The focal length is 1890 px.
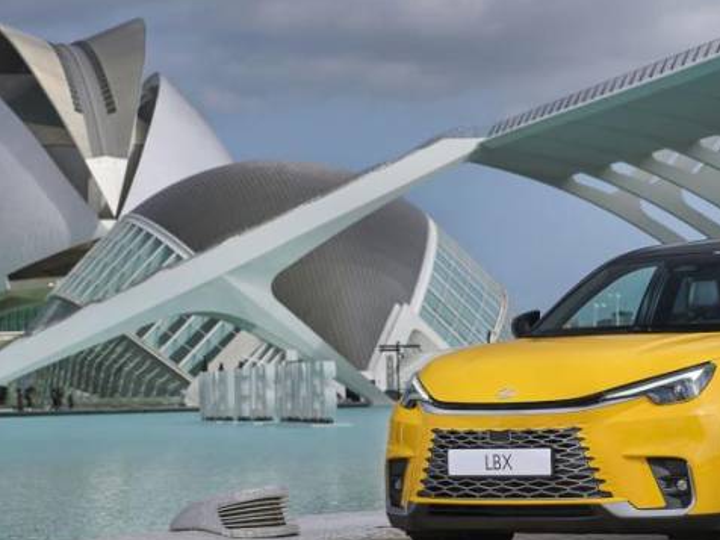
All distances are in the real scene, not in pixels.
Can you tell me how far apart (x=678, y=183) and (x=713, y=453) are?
56.7 meters

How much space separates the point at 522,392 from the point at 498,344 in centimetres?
82

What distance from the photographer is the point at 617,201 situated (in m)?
67.5

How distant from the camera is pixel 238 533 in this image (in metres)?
9.97

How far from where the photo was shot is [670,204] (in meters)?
65.0

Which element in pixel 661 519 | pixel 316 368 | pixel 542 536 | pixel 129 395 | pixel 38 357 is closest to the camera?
pixel 661 519

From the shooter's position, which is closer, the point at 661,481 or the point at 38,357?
the point at 661,481

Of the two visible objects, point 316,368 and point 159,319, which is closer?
point 316,368

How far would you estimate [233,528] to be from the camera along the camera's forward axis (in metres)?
10.1

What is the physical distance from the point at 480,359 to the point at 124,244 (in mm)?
68977

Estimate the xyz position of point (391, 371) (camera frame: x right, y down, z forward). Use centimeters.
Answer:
(127, 416, 7766)

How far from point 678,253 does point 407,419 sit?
6.17 feet

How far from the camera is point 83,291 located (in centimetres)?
7275

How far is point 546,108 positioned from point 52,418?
63.1ft

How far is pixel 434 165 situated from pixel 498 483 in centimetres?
5634

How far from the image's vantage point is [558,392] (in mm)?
8004

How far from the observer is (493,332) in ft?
257

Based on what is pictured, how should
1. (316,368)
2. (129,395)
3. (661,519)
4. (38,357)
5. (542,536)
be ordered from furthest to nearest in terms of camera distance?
1. (129,395)
2. (38,357)
3. (316,368)
4. (542,536)
5. (661,519)

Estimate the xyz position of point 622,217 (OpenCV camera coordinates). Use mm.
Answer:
(9417, -1905, 67564)

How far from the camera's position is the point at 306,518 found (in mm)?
11324

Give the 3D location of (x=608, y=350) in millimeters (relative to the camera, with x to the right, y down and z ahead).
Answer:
(1090, 352, 8248)

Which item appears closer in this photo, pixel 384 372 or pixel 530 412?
pixel 530 412

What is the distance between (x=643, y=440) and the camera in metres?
7.90
